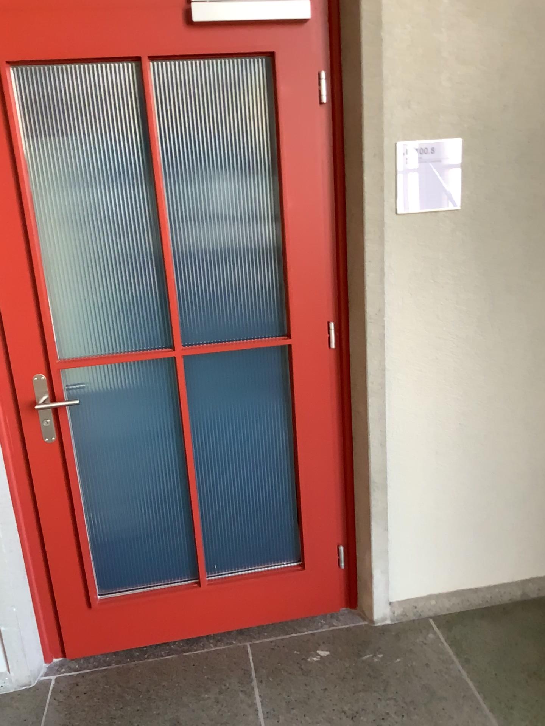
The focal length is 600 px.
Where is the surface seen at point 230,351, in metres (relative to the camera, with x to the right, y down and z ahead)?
(-0.14, -0.01, 1.98)

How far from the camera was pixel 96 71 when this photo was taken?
2.67m

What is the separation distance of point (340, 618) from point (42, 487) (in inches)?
47.4

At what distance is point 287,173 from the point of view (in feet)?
6.21

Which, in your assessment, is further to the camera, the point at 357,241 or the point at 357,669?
the point at 357,669

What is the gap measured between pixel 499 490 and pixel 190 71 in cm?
180

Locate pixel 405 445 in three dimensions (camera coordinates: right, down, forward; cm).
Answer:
(48, 32, 215)

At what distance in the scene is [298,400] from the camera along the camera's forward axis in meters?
2.09

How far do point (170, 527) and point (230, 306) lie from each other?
0.80m

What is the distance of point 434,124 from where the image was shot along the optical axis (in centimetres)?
188

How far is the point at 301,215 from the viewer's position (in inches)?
76.3

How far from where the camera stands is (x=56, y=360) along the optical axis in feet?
6.41

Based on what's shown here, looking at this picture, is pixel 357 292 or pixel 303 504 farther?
pixel 303 504

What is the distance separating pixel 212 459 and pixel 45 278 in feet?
4.33

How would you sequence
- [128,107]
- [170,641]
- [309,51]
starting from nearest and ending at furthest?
1. [309,51]
2. [170,641]
3. [128,107]

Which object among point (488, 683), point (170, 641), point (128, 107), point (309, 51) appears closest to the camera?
point (309, 51)

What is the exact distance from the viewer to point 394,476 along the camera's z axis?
2.18 m

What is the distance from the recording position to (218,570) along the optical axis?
2.21 m

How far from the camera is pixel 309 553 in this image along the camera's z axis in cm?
225

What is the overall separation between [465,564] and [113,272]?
1948 millimetres

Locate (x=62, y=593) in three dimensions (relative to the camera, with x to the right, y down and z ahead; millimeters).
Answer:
(-734, 836, 2119)

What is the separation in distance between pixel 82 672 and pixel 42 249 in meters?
1.73

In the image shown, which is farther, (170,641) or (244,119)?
(170,641)
